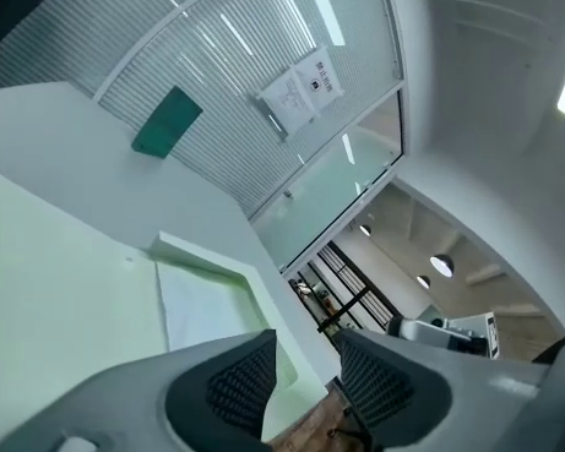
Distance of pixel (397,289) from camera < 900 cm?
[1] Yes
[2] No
[1] Yes
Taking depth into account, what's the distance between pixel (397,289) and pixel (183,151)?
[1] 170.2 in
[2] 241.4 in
[2] 241.4 in
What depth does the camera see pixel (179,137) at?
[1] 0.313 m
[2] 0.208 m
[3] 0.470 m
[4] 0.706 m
[4] 0.706 m
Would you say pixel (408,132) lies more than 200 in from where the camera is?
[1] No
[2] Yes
[1] No
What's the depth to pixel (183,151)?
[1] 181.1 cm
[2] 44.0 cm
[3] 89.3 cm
[3] 89.3 cm
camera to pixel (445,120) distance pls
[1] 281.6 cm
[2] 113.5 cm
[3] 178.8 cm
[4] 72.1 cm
[3] 178.8 cm
